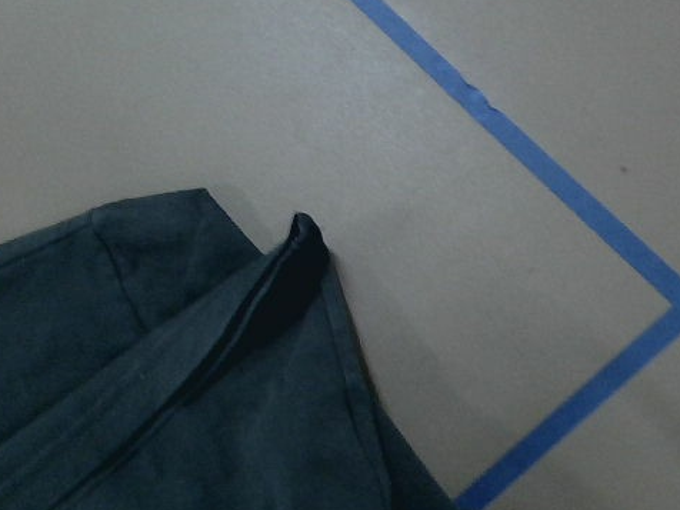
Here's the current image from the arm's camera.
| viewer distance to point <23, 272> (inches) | 12.8 |
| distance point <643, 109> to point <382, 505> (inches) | 7.5 |
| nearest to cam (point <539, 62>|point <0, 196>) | point <539, 62> |
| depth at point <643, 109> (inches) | 10.6 |
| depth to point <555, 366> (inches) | 10.0 |
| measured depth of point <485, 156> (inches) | 11.1 |
